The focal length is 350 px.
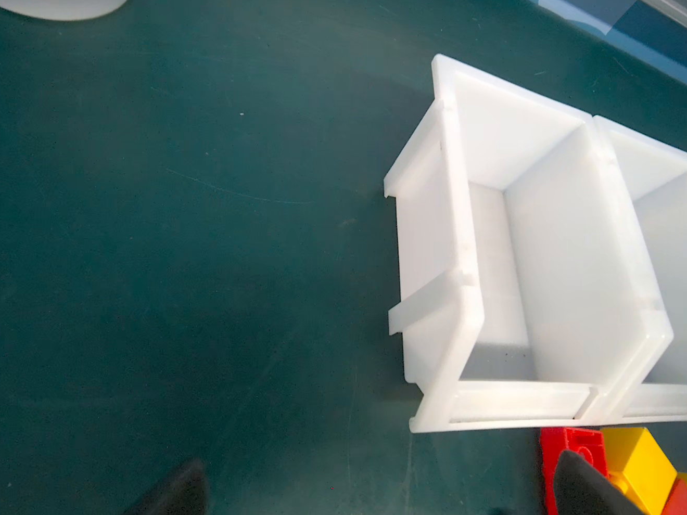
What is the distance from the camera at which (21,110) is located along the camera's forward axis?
190 millimetres

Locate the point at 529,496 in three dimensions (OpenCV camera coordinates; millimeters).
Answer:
(110, 131, 195)

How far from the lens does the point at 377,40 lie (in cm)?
29.0

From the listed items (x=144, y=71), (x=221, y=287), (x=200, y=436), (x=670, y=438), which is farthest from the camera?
(x=670, y=438)

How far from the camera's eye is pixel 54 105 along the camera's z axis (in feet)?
0.641

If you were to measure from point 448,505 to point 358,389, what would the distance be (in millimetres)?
75

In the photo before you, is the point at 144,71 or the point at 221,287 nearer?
the point at 221,287

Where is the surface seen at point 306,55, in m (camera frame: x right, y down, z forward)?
(-0.026, -0.137, 0.260)

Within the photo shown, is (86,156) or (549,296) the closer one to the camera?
(86,156)

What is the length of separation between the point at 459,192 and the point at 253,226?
0.375 feet

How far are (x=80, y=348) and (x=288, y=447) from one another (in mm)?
99

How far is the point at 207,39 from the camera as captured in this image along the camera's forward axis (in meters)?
0.238

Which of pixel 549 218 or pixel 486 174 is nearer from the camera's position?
pixel 549 218

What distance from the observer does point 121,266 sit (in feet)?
0.583

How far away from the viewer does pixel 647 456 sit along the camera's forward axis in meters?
0.196

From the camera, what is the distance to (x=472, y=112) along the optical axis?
8.22 inches

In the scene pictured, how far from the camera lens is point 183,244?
0.621 ft

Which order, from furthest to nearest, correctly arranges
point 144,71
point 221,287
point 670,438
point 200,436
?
point 670,438 → point 144,71 → point 221,287 → point 200,436

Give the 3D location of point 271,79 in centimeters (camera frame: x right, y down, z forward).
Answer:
(-4.7, -11.2, 24.3)

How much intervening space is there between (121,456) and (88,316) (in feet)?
0.190

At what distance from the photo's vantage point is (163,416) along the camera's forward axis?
0.161m

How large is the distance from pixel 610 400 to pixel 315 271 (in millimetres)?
182

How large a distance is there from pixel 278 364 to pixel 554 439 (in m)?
0.168
